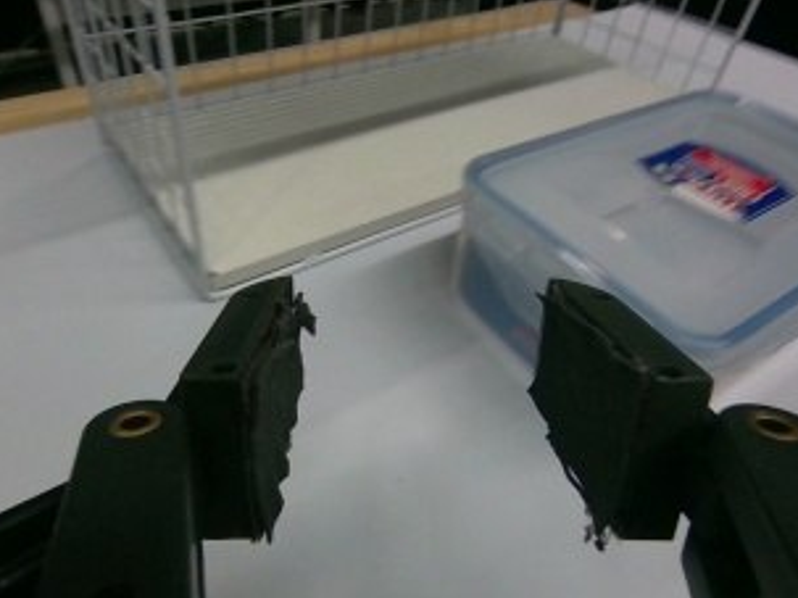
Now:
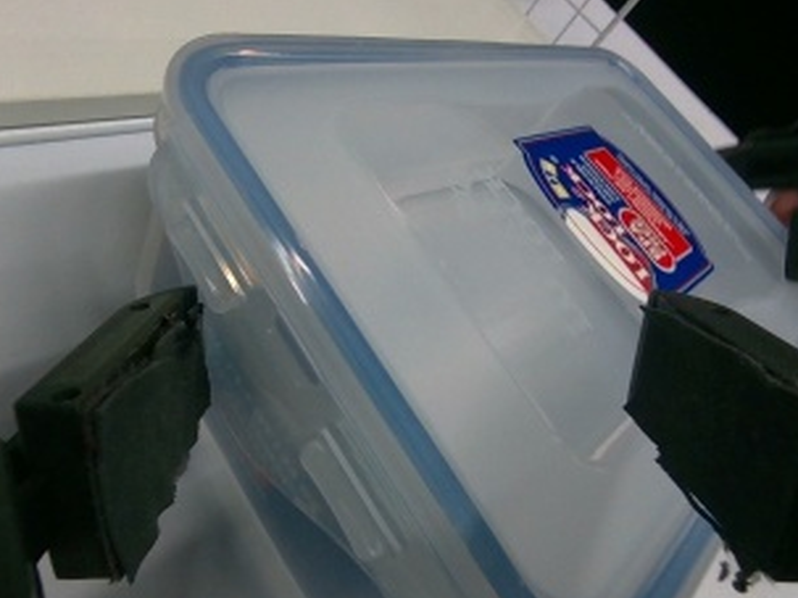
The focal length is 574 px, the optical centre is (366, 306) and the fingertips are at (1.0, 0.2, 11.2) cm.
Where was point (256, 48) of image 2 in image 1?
[494, 157]
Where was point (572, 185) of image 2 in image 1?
[679, 173]
